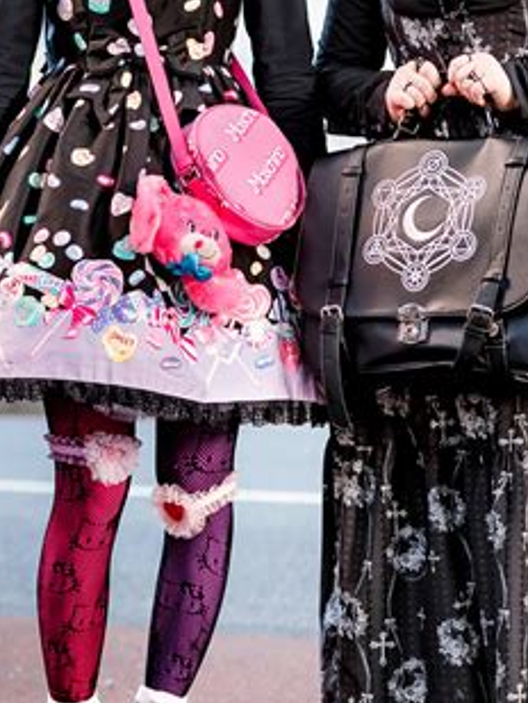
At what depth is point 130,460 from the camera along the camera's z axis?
4121 millimetres

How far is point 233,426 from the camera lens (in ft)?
13.4

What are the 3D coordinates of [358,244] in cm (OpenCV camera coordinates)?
(15, -16, 403)

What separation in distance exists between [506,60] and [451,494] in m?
0.69

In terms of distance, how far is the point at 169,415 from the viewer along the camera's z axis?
13.0 ft

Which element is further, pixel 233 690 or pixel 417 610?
pixel 233 690

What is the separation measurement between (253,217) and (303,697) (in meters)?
2.05

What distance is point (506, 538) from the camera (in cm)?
403

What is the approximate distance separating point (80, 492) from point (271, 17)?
82 cm

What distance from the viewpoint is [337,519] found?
4.20 meters

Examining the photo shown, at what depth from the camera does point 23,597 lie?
783 cm

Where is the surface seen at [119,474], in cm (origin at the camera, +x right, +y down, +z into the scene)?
(-22, 19, 409)

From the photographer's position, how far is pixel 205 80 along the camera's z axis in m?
4.06

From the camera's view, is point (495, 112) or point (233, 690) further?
point (233, 690)

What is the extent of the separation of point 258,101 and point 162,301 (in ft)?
1.25

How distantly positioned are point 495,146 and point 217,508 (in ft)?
2.37

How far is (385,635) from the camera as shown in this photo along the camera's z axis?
13.6ft

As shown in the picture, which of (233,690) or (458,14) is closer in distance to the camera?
(458,14)

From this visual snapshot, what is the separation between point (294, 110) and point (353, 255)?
1.00 feet

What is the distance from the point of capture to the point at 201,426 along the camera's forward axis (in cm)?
409

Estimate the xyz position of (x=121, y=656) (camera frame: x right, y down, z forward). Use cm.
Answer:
(-35, 74, 645)
